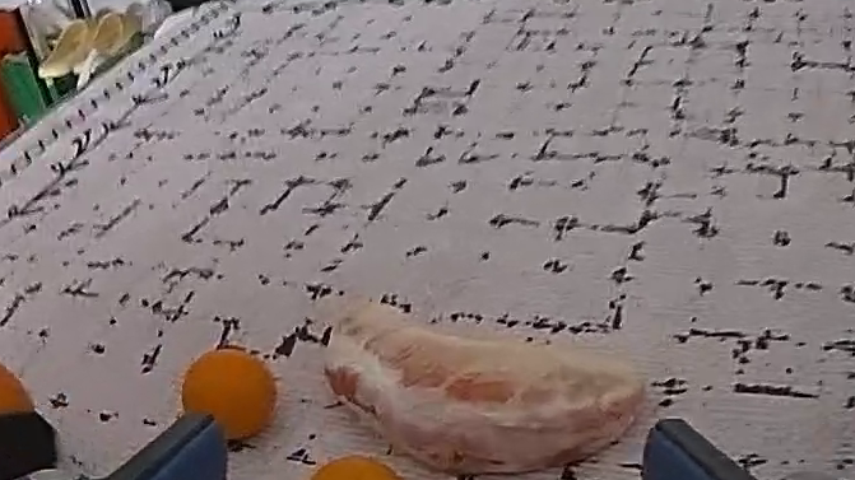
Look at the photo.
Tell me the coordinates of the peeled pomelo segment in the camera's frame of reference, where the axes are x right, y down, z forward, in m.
(0.012, 0.044, 0.214)
